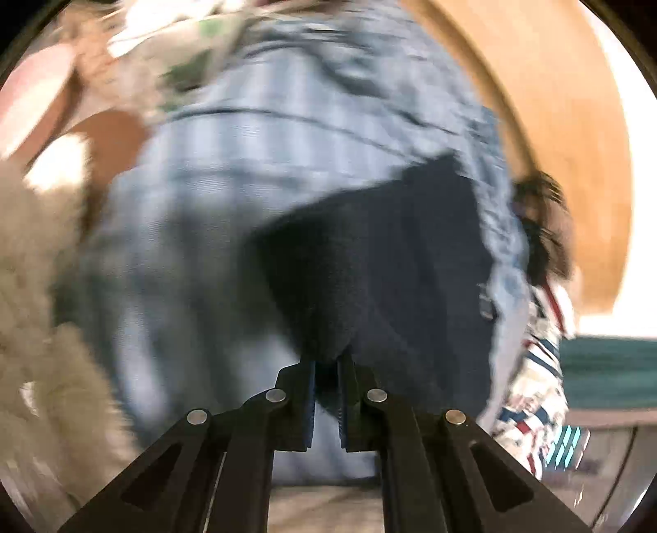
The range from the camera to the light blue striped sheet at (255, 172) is 19 centimeters.
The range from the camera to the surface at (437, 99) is 30 centimeters.
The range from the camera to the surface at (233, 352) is 19 centimeters.
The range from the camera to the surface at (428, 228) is 31 centimeters.
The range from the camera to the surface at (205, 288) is 18 centimeters.
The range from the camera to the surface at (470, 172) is 38 centimeters.
